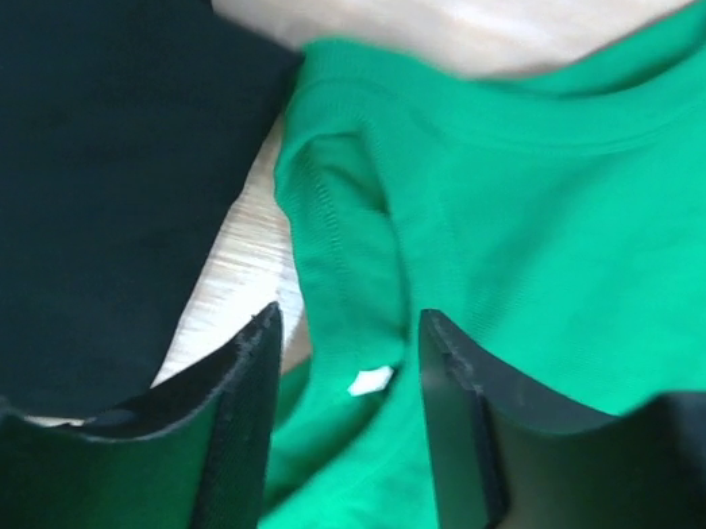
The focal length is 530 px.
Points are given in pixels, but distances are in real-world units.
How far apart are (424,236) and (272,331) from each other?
10.7 cm

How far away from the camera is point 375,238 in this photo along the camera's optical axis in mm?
215

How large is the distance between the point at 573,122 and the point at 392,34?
0.263 feet

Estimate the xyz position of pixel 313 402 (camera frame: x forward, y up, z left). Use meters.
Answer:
(0.232, -0.060, 0.017)

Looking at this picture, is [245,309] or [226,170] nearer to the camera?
[226,170]

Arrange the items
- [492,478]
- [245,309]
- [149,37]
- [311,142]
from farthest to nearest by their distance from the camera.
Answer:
1. [245,309]
2. [311,142]
3. [149,37]
4. [492,478]

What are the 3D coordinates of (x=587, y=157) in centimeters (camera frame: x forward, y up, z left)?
(21.4, 4.4, -9.7)

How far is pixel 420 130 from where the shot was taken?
0.201m

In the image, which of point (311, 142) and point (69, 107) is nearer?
point (69, 107)

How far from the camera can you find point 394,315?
0.742 feet

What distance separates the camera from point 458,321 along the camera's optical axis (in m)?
0.230

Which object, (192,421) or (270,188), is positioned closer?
(192,421)

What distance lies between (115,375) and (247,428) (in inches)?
5.59

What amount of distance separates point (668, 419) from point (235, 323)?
201mm

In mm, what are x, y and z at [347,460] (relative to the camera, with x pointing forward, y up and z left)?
(238, -87, 2)

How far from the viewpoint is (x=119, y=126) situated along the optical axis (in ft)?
0.544

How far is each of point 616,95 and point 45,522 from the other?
9.02 inches

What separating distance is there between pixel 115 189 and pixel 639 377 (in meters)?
0.247

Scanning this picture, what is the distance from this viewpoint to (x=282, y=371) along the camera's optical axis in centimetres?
23.3

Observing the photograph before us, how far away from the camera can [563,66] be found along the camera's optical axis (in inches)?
8.08

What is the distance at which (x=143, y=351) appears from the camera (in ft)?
0.688

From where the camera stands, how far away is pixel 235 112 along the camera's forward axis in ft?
0.565

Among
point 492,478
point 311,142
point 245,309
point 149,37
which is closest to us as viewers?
point 492,478
